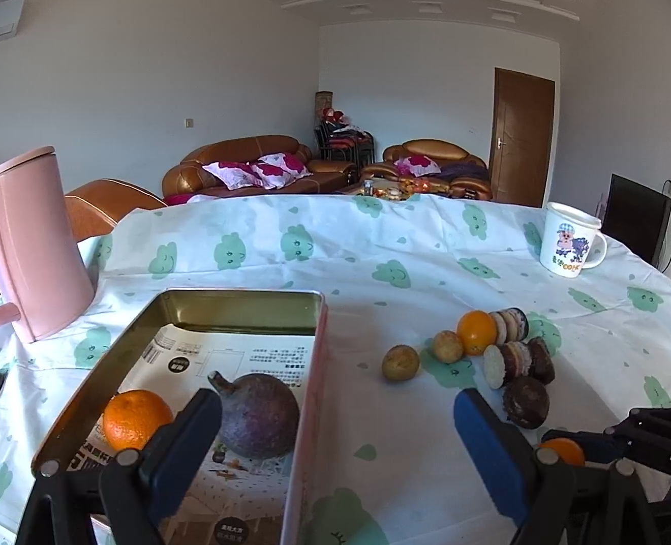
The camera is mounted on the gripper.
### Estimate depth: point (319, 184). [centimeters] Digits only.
297.3

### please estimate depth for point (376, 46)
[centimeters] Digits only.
367.3

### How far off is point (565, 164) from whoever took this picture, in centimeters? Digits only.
305.4

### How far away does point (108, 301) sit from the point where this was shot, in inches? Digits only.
11.6

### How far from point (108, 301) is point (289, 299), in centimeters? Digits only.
23.8

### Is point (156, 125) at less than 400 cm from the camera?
Yes.

